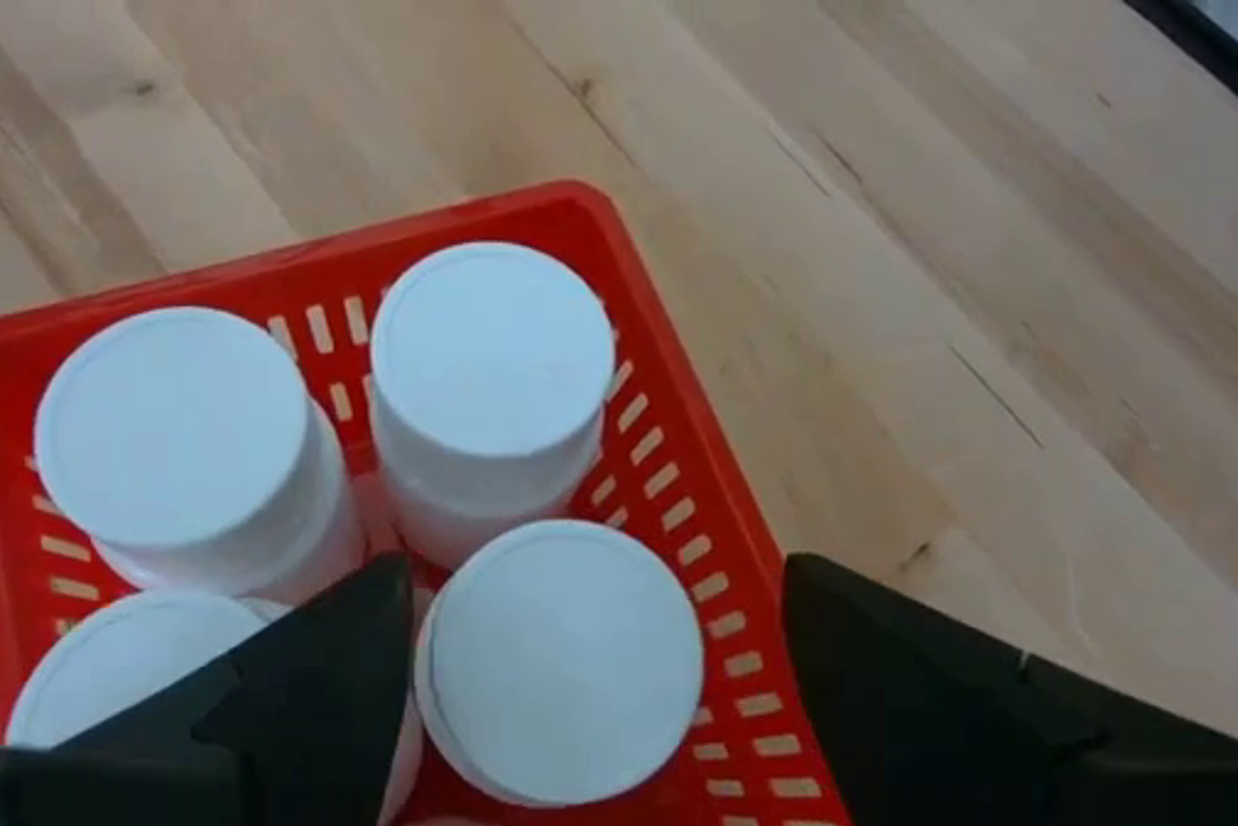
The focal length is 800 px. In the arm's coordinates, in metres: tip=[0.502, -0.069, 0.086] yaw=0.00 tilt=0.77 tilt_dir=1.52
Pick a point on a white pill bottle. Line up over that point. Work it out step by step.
White pill bottle: pixel (560, 663)
Where the gripper would land: (602, 587)
Gap right in the image ≈ -0.007 m
Gap up in the image ≈ -0.011 m
Image right, in the arm's axes = (cos(yaw), sin(yaw)) = (cos(0.00), sin(0.00)) = (1.000, 0.000)
Image up, in the arm's axes = (-sin(yaw), cos(yaw)) = (0.000, 1.000)
Move = gap right × image right + gap up × image up = -0.007 × (1.000, 0.000) + (-0.011) × (0.000, 1.000) = (-0.007, -0.011) m
Goal = tip + move = (0.502, -0.069) + (-0.007, -0.011) = (0.495, -0.080) m
Length of the move = √((-0.007)² + (-0.011)²) = 0.013 m
Lined up before the move (within 0.02 m)? 0.013 < 0.02, so yes
